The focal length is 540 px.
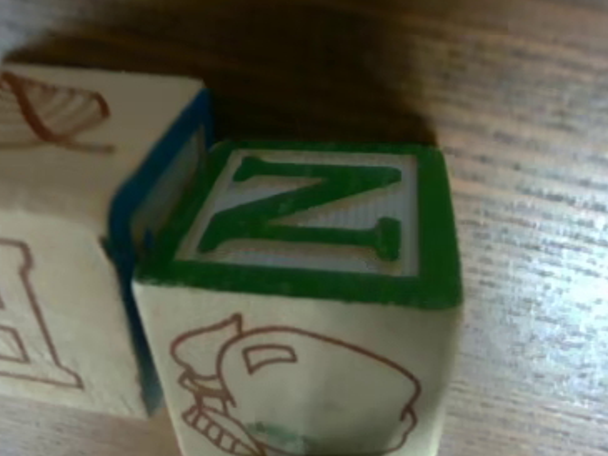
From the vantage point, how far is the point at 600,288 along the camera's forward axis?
78 millimetres

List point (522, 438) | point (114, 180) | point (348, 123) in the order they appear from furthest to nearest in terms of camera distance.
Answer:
1. point (522, 438)
2. point (348, 123)
3. point (114, 180)

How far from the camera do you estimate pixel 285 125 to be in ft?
0.231

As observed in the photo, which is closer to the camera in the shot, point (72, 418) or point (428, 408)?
point (428, 408)

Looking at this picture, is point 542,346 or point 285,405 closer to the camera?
point 285,405

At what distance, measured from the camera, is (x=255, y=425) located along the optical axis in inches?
2.25

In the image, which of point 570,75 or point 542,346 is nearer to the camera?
point 570,75

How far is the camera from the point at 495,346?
0.286 ft

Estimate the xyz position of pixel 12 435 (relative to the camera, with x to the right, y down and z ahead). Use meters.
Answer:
(-0.070, 0.050, 0.127)

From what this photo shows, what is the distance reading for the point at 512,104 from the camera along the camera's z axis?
0.212 feet

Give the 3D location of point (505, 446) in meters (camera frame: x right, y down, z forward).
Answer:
(0.037, 0.041, 0.101)

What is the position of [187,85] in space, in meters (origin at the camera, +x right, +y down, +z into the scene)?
(-0.014, -0.018, 0.067)

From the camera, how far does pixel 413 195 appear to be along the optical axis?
5.9 cm

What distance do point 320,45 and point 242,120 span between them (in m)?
0.014

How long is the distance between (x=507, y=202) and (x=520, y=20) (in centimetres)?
2.3

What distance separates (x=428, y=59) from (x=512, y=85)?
0.010 meters

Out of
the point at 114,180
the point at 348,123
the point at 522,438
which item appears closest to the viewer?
the point at 114,180

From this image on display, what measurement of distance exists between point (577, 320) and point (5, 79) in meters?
0.086

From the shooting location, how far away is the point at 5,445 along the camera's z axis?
13.0 cm

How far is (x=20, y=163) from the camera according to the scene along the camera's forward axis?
0.164 ft

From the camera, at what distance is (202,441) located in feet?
0.197

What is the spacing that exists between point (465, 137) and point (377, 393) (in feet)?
0.112

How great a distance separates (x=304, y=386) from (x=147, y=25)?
0.046m
